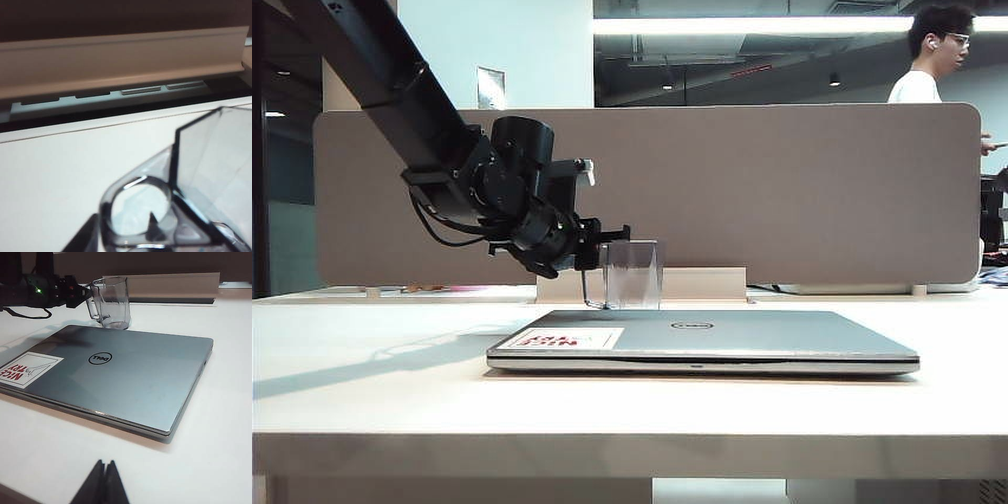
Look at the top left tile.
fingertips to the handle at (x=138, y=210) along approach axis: 68 millimeters.
